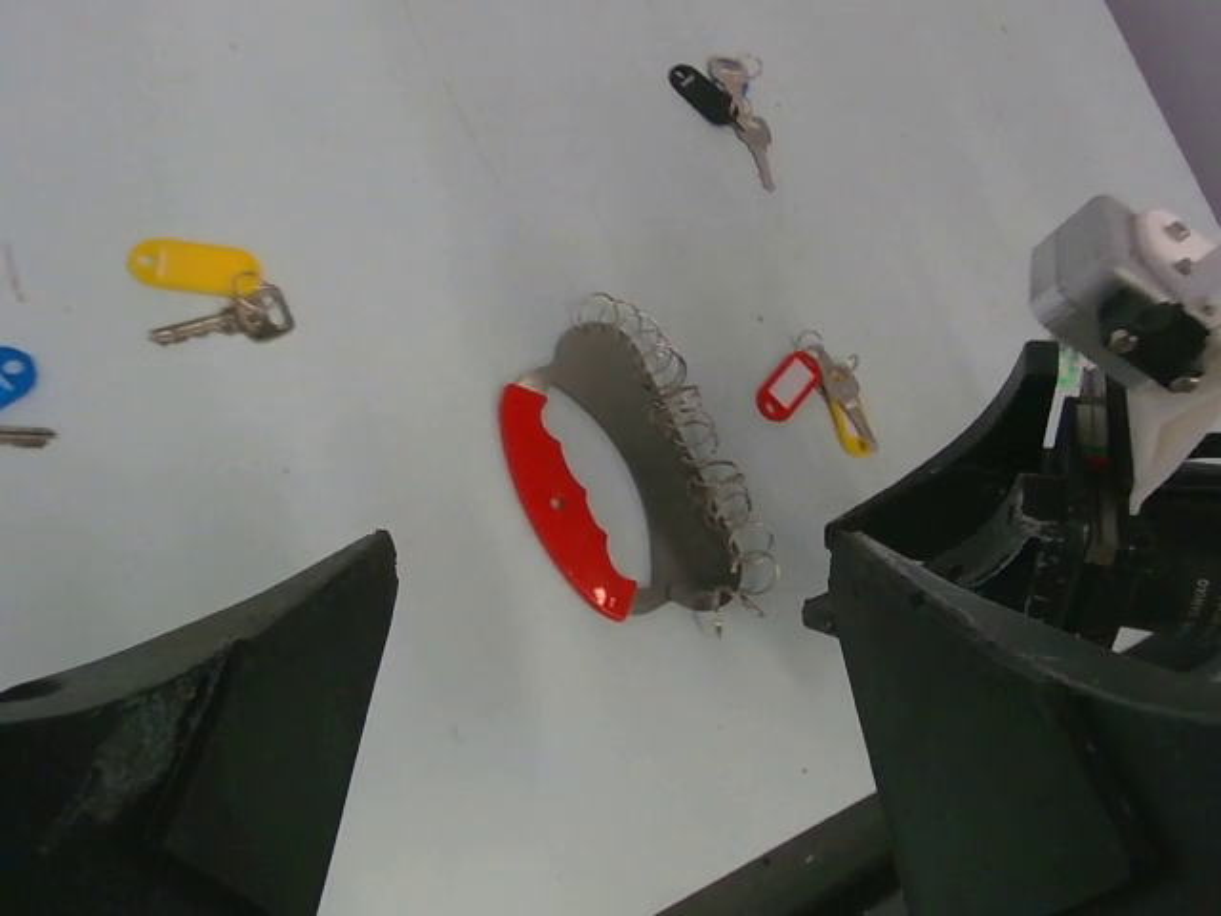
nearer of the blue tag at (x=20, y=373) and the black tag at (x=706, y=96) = blue tag
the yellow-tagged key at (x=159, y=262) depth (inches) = 11.7
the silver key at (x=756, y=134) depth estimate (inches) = 17.8
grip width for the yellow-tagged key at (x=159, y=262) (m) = 0.020
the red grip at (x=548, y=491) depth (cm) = 33.2
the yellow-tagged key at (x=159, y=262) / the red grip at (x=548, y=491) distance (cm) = 18.3
